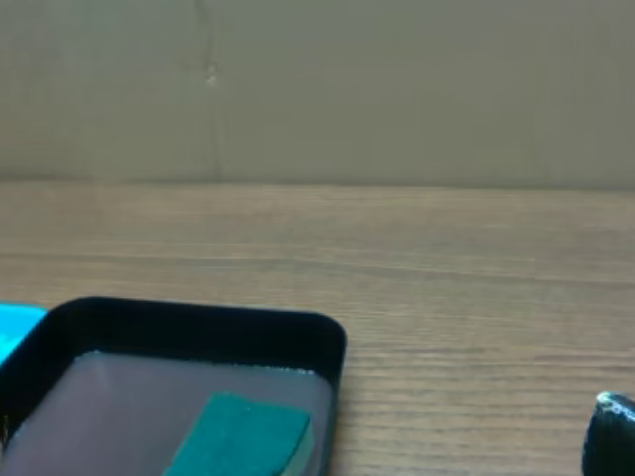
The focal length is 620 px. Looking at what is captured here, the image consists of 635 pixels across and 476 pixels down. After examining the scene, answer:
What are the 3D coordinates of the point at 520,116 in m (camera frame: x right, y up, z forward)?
(0.192, 0.116, 0.582)

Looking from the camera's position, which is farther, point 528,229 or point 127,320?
point 528,229

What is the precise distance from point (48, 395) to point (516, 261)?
1.165ft

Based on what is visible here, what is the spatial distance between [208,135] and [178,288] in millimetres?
212

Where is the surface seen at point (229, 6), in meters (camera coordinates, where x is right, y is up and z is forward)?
(-0.083, 0.218, 0.560)

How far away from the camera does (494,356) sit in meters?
0.399

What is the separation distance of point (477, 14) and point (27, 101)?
466 millimetres

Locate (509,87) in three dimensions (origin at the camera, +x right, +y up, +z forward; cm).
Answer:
(17.8, 14.0, 57.1)

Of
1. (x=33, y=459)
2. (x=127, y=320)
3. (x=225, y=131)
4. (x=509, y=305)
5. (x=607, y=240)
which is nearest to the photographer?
(x=33, y=459)

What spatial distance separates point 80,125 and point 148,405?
0.390 m

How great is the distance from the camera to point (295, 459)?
0.961ft

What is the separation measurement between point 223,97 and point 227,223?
13.4 centimetres

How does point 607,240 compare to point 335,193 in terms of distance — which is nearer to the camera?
point 607,240

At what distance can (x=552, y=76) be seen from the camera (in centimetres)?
56.0

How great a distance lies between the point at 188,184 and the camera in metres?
0.654

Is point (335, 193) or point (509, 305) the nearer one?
point (509, 305)

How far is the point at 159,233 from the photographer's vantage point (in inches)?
21.96

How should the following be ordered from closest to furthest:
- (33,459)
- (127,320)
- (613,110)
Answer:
(33,459), (127,320), (613,110)

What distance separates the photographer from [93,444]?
33.4cm

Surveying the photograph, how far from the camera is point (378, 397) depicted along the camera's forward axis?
1.210 ft

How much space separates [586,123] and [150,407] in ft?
1.515

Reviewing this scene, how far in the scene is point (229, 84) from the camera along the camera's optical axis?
0.599 metres

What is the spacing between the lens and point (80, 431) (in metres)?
0.342
